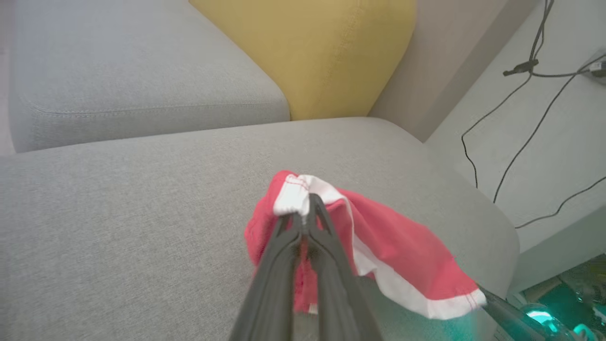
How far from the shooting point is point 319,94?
2.088 feet

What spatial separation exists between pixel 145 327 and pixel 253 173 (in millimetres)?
204

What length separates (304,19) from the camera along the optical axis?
62.8 centimetres

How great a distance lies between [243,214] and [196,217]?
0.170 feet

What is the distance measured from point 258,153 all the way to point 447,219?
0.36 meters

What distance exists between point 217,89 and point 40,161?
0.35 meters

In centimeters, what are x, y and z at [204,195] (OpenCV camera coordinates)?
(-11.6, 3.8, 28.0)

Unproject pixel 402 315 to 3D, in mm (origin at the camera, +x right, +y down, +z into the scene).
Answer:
(115, 171, 255)

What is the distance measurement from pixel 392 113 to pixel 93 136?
31.06 inches

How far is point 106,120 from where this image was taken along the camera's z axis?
39.6 centimetres

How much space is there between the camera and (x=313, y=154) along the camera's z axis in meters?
0.42

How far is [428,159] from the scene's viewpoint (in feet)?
1.98

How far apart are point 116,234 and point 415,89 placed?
79.4 centimetres

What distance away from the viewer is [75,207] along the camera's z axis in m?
0.22

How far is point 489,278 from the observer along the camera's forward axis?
14.02 inches

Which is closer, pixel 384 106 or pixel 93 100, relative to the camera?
pixel 93 100

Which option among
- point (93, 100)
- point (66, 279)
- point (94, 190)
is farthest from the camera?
point (93, 100)

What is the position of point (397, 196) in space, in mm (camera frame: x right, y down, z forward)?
(173, 58, 413)

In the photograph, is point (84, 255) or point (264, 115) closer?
point (84, 255)

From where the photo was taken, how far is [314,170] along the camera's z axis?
0.38m

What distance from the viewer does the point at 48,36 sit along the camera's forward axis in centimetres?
47.9

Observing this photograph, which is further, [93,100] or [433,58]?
[433,58]

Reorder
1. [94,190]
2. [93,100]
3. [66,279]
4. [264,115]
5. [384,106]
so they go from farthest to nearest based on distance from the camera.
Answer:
[384,106] > [264,115] > [93,100] > [94,190] > [66,279]
